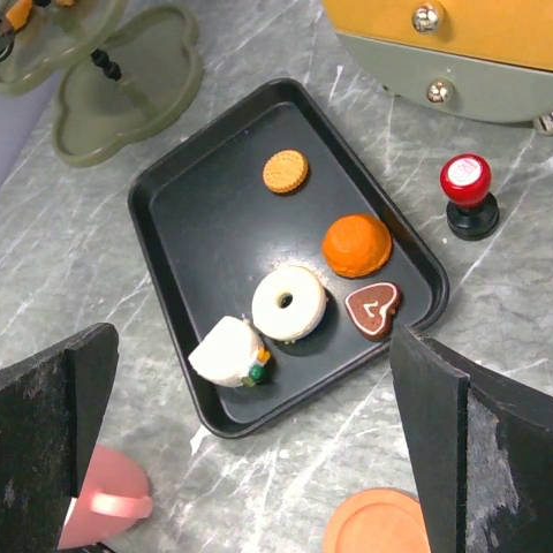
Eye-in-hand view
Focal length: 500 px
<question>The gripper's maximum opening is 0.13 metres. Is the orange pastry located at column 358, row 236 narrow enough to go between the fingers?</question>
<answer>Yes</answer>
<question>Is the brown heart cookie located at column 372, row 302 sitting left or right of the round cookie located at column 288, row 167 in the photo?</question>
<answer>Right</answer>
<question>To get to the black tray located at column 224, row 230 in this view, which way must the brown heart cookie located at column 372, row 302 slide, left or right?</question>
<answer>Left</answer>
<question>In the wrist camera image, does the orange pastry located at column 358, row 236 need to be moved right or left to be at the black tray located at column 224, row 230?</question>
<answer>Left</answer>
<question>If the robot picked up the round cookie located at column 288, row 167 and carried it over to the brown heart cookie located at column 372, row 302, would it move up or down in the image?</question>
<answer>Down</answer>
